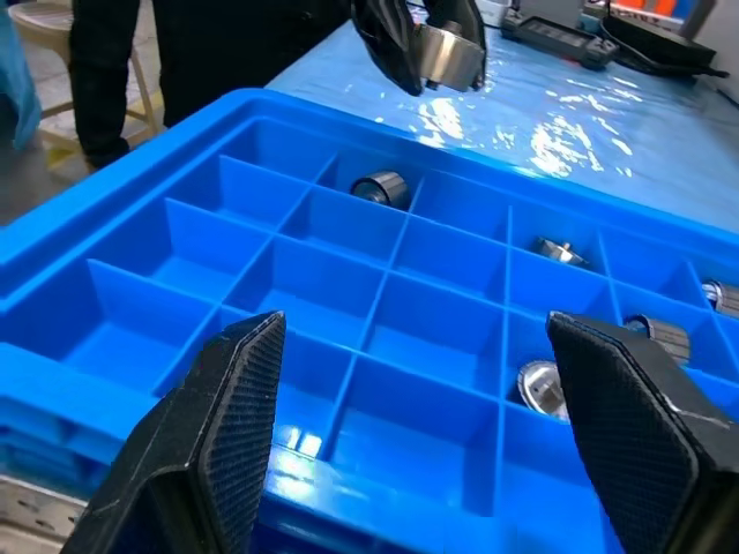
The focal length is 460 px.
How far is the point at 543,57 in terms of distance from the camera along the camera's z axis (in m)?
0.749

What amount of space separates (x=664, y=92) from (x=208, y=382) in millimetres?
905

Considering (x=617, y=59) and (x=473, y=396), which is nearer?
(x=473, y=396)

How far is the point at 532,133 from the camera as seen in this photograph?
0.476 m

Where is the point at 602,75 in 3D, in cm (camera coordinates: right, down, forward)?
(39.1, -34.0, 74.1)

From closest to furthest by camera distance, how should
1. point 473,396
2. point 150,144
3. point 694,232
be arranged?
point 473,396 → point 150,144 → point 694,232

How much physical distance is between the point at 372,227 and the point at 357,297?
4.9 centimetres

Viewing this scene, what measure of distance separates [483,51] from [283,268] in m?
0.133

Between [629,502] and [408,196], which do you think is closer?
[629,502]

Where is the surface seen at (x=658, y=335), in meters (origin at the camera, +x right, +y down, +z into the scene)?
(0.138, 0.026, 0.212)

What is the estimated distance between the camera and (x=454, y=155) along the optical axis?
10.40 inches

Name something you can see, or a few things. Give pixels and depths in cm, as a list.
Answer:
- blue tray [139, 151]: 20.2 cm

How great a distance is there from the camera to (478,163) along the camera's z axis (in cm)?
26.3

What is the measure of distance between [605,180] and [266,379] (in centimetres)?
43.0

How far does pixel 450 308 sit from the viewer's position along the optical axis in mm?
201

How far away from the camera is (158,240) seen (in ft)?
0.683

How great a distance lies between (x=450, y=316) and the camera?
20.3cm

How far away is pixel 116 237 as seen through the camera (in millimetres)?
180
